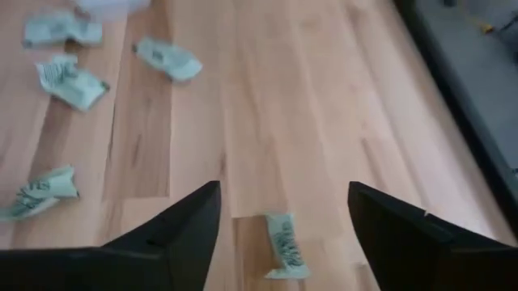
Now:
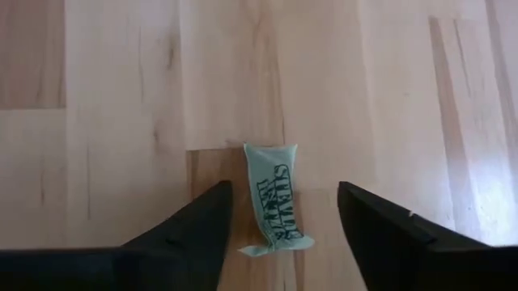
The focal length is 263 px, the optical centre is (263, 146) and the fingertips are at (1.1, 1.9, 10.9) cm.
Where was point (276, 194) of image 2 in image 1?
[284, 237]
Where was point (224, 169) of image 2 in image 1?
[254, 229]
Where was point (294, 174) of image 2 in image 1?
[294, 230]
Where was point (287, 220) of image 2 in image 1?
[294, 252]
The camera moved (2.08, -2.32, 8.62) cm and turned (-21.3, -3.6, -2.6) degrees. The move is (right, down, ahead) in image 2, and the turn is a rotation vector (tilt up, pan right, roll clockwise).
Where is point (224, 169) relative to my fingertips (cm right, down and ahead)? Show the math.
In image 1: (254, 229)
Lens distortion: small
Corrected for the turn = (254, 229) rotated by (21.3, 3.6, 2.6) degrees = (269, 128)
Disparity in x = 269 - 224 = 45 px
Pixels from centre = 269 - 263 = 6 px
Depth = (focal length * move right - pixels from centre * move ahead) / disparity = (263 * 2.08 - 6 * 8.62) / 45 = (547.04 - 51.72) / 45 = 495.32 / 45 = 11.0 cm
Right of the camera = (x - centre x) * depth / focal length = (224 - 263) * 11.0 / 263 = -1.6 cm
Down from the camera = (y - centre y) * depth / focal length = (169 - 146) * 11.0 / 263 = 1.0 cm
From the fingertips = (right, down, depth) - fingertips = (-1.6, 1.0, 11.0) - (1.1, 1.9, 10.9) = (-2.7, -0.9, 0.1) cm
Is that point where the fingertips would close? maybe
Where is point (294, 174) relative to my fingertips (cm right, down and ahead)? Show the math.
In image 1: (294, 230)
Lens distortion: small
Corrected for the turn = (294, 230) rotated by (21.3, 3.6, 2.6) degrees = (308, 131)
Disparity in y = 131 - 174 = -43 px
Pixels from centre = 131 - 146 = -15 px
Depth = (focal length * move down - pixels from centre * move ahead) / disparity = (263 * (-2.32) - (-15) * 8.62) / (-43) = (-610.16 - (-129.3)) / (-43) = -480.86 / (-43) = 11.2 cm
Right of the camera = (x - centre x) * depth / focal length = (294 - 263) * 11.2 / 263 = 1.3 cm
Down from the camera = (y - centre y) * depth / focal length = (174 - 146) * 11.2 / 263 = 1.2 cm
From the fingertips = (right, down, depth) - fingertips = (1.3, 1.2, 11.2) - (1.1, 1.9, 10.9) = (0.2, -0.7, 0.3) cm
Is that point where the fingertips would close? maybe
